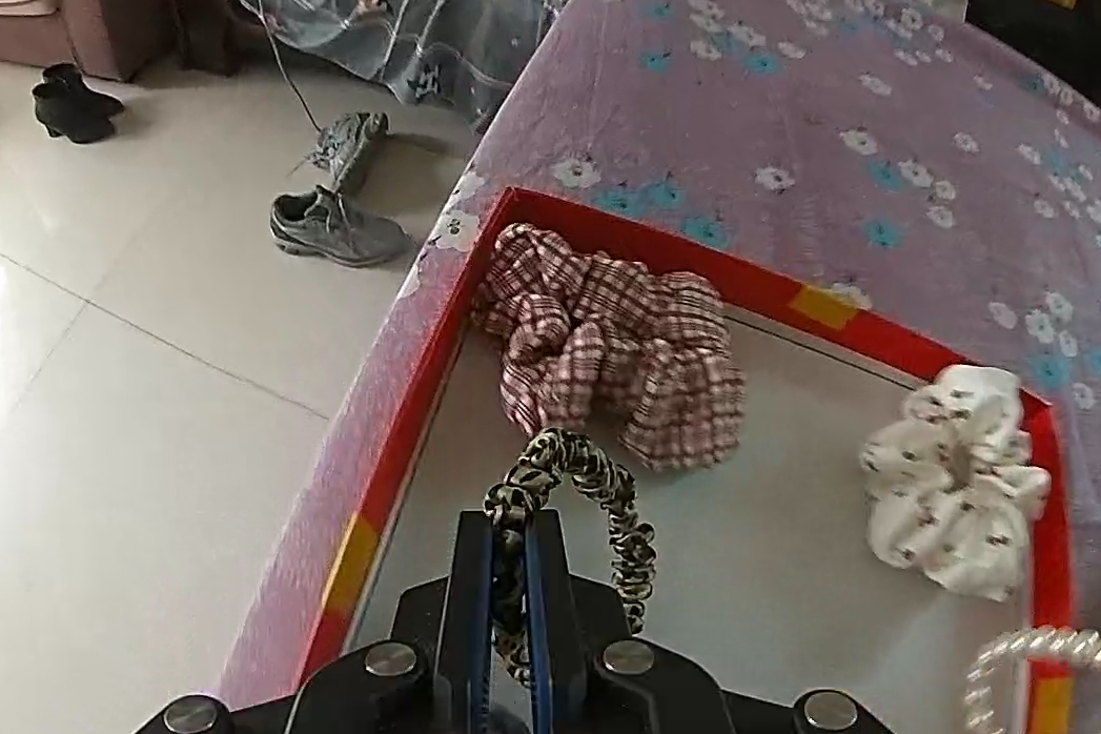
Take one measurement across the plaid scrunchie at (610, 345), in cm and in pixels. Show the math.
Real size ≈ 5.3 cm
Edges: (591, 417), (639, 261)
Apparent size = √((639 - 591)² + (417 - 261)²) = 163 px
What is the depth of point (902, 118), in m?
0.36
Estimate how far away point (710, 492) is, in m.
0.20
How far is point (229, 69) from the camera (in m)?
1.42
